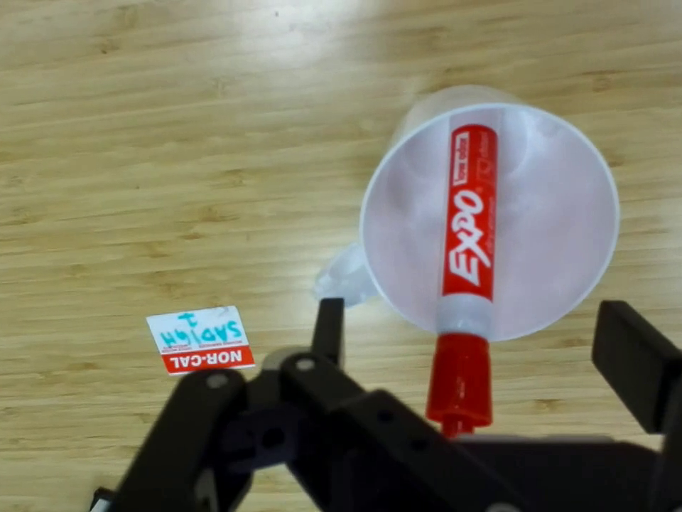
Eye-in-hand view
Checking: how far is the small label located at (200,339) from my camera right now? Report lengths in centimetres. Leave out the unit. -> 28.6
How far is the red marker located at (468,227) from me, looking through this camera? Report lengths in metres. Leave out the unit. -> 0.158
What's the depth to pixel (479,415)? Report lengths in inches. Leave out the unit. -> 5.5
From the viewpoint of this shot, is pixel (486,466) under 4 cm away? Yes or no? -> No.
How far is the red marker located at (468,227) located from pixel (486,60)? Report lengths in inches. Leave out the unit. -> 3.3
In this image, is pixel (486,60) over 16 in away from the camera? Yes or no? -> No.
